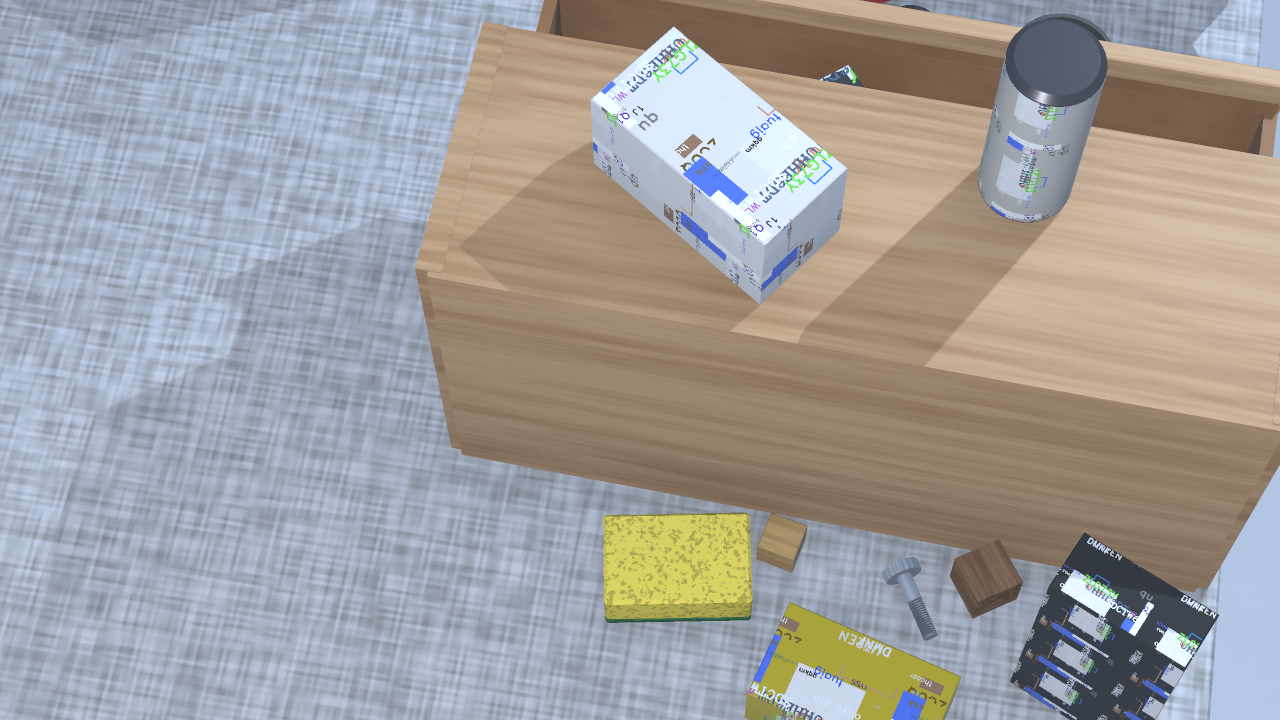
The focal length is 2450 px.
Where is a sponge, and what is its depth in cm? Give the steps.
Position in the image: (677, 567)
Edges: (604, 568), (750, 566)
Size in the image = √((750 - 604)² + (568 - 566)²) = 146 px
Physical size ≈ 9.1 cm
Depth = focal length × physical size / size in the image = 2450 × 9.1 / 146 = 152.7 cm
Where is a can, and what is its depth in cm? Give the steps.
Position in the image: (1041, 119)
Edges: (993, 109), (1088, 132)
Size in the image = √((1088 - 993)² + (132 - 109)²) = 98 px
Physical size ≈ 5.1 cm
Depth = focal length × physical size / size in the image = 2450 × 5.1 / 98 = 127.5 cm
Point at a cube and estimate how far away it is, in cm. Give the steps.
Position in the image: (781, 542)
Edges: (773, 564), (790, 519)
Size in the image = √((790 - 773)² + (564 - 519)²) = 48 px
Physical size ≈ 3.0 cm
Depth = focal length × physical size / size in the image = 2450 × 3.0 / 48 = 153.1 cm
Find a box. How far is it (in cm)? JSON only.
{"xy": [843, 676], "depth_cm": 148.0}
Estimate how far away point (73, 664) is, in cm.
154.2
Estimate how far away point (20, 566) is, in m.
1.570
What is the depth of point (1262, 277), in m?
1.363
